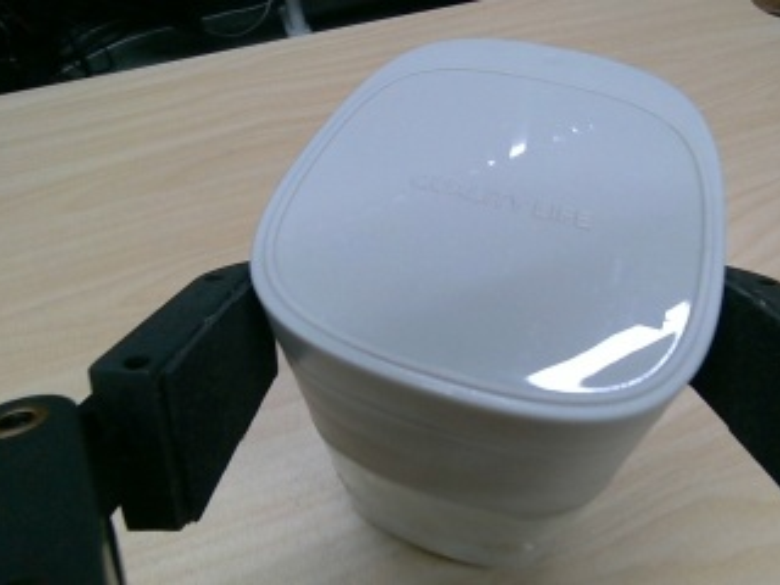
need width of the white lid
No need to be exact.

about 72 mm

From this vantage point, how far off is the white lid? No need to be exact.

about 82 mm

